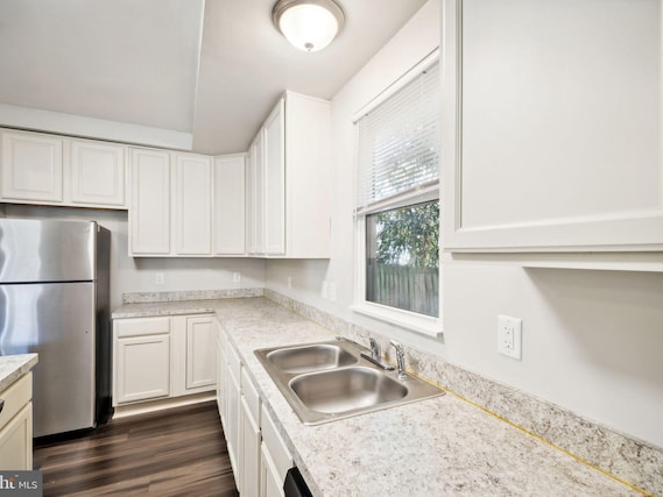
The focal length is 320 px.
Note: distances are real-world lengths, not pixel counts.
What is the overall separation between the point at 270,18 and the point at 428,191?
3.08ft

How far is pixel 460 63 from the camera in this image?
75 cm

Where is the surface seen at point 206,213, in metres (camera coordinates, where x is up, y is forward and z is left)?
(0.35, 3.24, 1.24)

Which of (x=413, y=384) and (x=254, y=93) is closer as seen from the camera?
(x=413, y=384)

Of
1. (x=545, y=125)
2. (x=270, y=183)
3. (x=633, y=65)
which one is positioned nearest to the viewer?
(x=633, y=65)

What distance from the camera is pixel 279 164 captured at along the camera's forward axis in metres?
2.03

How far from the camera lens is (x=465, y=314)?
3.57 ft

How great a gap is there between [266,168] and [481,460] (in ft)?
6.79

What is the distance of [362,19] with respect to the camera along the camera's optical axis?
1321mm

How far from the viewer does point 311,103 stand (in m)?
1.97

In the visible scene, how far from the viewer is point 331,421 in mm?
936

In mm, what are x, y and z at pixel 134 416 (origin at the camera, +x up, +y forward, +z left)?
(-1387, 2697, 1627)

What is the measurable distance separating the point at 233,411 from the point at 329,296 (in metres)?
0.84

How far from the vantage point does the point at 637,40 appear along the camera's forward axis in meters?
0.45

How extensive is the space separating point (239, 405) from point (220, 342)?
0.90m

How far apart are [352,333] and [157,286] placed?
2.43 meters

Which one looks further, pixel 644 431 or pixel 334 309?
pixel 334 309

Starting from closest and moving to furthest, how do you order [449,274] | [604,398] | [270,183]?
1. [604,398]
2. [449,274]
3. [270,183]

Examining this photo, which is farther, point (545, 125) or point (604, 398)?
point (604, 398)

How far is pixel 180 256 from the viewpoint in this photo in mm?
3149

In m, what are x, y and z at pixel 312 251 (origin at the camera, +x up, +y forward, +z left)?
(-0.02, 1.98, 0.11)

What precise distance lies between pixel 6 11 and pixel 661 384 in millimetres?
2761

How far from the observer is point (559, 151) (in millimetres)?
551
